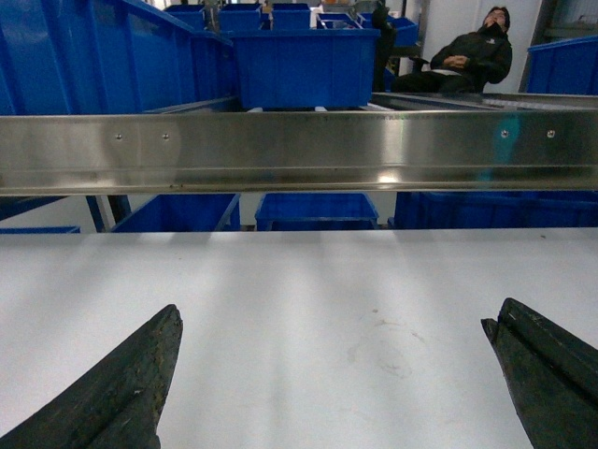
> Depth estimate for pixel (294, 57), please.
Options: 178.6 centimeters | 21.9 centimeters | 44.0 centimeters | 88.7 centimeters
88.7 centimeters
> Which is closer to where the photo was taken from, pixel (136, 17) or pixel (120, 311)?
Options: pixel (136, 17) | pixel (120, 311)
pixel (120, 311)
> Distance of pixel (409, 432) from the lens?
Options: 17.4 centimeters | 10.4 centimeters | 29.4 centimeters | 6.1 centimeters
29.4 centimeters
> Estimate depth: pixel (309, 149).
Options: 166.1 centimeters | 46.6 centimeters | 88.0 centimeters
46.6 centimeters
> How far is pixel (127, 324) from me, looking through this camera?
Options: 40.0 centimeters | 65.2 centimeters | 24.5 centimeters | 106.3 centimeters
40.0 centimeters
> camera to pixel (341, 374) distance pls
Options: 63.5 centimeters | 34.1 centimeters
34.1 centimeters
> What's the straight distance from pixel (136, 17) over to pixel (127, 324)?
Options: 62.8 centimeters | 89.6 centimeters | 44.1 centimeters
44.1 centimeters
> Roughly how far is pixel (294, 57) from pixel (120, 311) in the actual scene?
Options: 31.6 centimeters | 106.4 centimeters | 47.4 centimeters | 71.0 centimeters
71.0 centimeters
